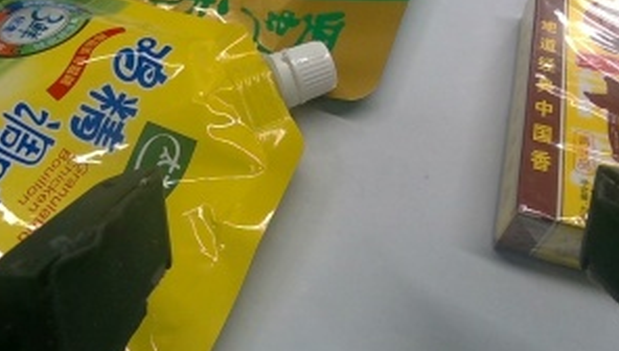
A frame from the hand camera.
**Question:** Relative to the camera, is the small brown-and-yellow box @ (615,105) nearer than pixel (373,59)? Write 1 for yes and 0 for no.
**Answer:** 1

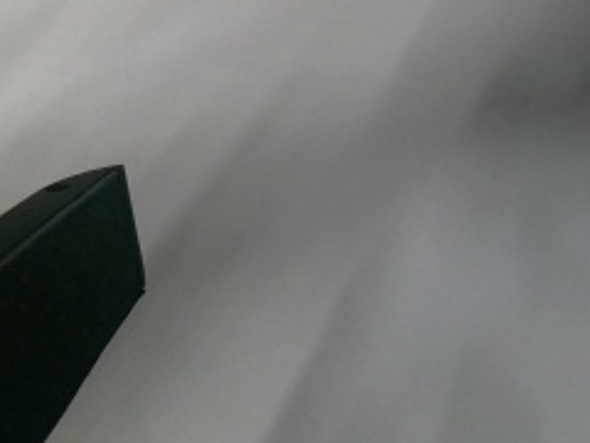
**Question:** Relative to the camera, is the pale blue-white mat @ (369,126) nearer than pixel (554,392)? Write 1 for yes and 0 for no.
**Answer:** 0

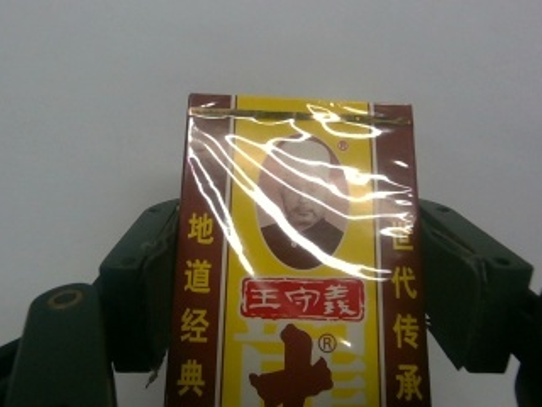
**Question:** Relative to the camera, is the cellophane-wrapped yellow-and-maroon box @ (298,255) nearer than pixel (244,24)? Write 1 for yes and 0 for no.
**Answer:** 1

